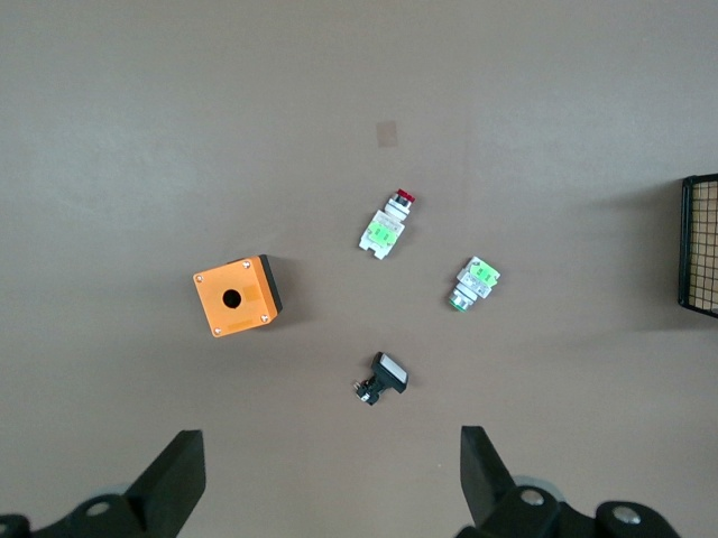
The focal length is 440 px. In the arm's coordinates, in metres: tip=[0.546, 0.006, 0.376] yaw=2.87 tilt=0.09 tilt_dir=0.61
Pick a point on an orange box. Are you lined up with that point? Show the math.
Orange box: at (238, 291)
Going straight down, the gripper lands at: (371, 276)
Gap right in the picture ~ -0.147 m
Gap up in the picture ~ -0.007 m
Picture right, in the arm's axes = (cos(yaw), sin(yaw)) = (cos(2.87), sin(2.87)) = (-0.963, 0.268)
Picture up, in the arm's axes = (-sin(yaw), cos(yaw)) = (-0.268, -0.963)
Move = gap right * picture right + gap up * picture up = -0.147 * (-0.963, 0.268) + (-0.007) * (-0.268, -0.963) = (0.143, -0.033) m
Goal = tip + move = (0.546, 0.006) + (0.143, -0.033) = (0.689, -0.027) m
Length of the move = sqrt(0.143**2 + (-0.033)**2) = 0.147 m
Lined up (within 0.02 m)? 0.147 >= 0.02, so no
